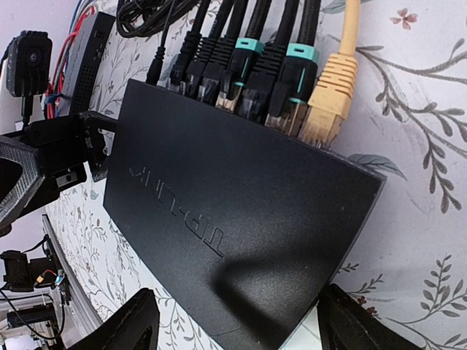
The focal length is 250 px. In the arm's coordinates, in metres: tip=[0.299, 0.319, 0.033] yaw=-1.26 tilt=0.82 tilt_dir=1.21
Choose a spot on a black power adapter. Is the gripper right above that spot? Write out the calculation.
Black power adapter: pixel (86, 52)
Spot straight below the gripper: (238, 300)
Gap right in the image: about -0.234 m
Gap up in the image: about 0.213 m
Image right, in the arm's axes = (cos(yaw), sin(yaw)) = (cos(-1.26), sin(-1.26)) = (0.306, -0.952)
Image up, in the arm's axes = (-sin(yaw), cos(yaw)) = (0.952, 0.306)
Move = gap right * image right + gap up * image up = -0.234 * (0.306, -0.952) + 0.213 * (0.952, 0.306) = (0.131, 0.288) m
Target = tip + move = (0.299, 0.319) + (0.131, 0.288) = (0.430, 0.607) m
Distance to move = sqrt(0.131^2 + 0.288^2) = 0.316 m
Lined up (within 0.02 m)? 0.316 >= 0.02, so no
